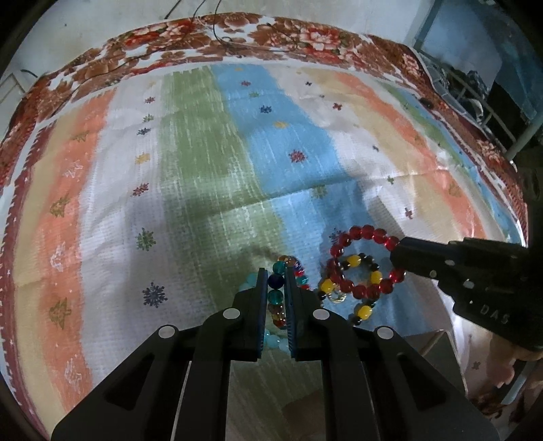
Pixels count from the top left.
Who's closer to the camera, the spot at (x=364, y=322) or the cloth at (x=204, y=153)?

spot at (x=364, y=322)

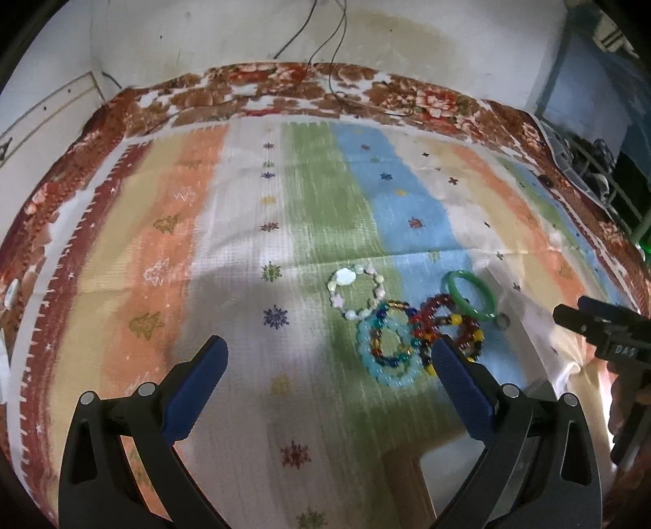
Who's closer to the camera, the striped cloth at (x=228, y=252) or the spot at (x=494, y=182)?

striped cloth at (x=228, y=252)

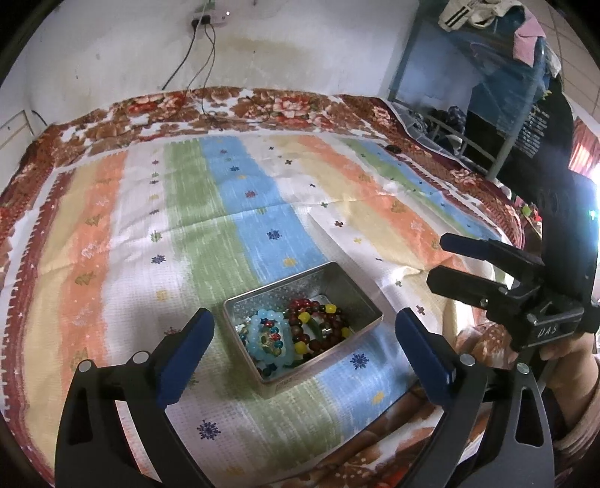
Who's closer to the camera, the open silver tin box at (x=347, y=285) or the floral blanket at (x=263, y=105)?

open silver tin box

